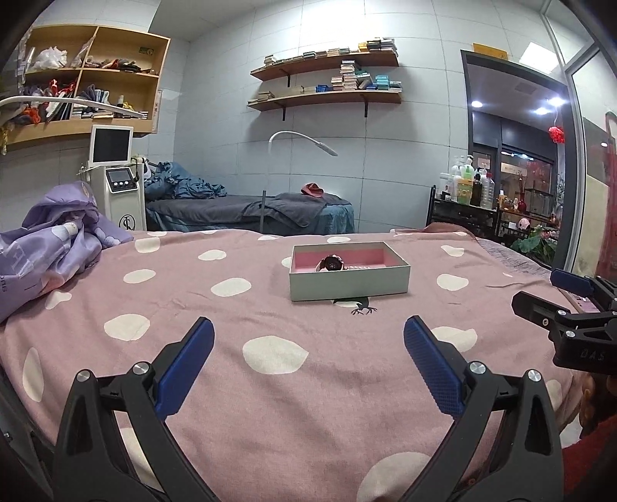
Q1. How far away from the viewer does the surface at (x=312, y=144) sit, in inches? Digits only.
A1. 67.5

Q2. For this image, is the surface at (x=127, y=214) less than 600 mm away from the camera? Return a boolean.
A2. false

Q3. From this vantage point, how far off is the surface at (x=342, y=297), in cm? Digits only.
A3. 37.8

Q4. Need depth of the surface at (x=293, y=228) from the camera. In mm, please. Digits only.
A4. 1131

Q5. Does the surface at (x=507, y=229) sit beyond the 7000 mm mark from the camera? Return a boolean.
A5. false

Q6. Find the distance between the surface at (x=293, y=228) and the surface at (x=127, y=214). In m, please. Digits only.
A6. 1.079

